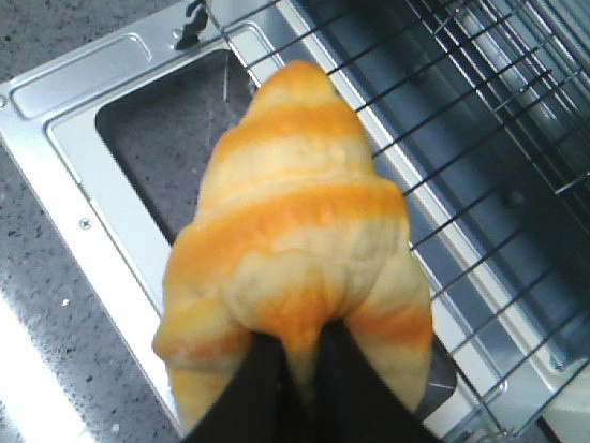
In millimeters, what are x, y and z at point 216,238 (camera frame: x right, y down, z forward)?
(-17, 4, 115)

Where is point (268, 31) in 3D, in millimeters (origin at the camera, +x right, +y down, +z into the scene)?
(-15, -107, 297)

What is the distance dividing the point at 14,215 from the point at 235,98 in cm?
13.9

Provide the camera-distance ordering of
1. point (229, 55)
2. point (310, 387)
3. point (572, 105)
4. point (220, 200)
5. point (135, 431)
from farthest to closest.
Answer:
point (572, 105)
point (229, 55)
point (135, 431)
point (220, 200)
point (310, 387)

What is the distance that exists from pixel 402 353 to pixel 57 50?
282mm

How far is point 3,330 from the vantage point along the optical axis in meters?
0.261

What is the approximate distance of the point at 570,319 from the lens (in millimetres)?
281

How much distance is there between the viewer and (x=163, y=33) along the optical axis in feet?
0.937

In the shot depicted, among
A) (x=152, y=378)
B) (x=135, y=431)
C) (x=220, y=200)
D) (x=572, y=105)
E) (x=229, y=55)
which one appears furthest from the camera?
(x=572, y=105)

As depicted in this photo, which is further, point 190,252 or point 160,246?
point 160,246

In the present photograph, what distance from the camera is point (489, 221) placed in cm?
29.8

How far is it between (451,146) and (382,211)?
0.206m

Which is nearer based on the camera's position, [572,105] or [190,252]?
[190,252]

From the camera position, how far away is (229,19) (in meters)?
0.292

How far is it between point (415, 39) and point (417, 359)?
251mm

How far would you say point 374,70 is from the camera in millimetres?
307

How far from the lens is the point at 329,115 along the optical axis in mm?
131

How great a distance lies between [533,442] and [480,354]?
0.268 ft

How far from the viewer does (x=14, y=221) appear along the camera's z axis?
27.7cm

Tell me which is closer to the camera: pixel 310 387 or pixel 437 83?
pixel 310 387

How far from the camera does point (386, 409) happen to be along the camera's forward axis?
0.259 ft

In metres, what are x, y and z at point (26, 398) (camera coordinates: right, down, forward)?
(-0.128, 0.084, 0.255)

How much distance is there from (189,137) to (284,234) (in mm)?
218
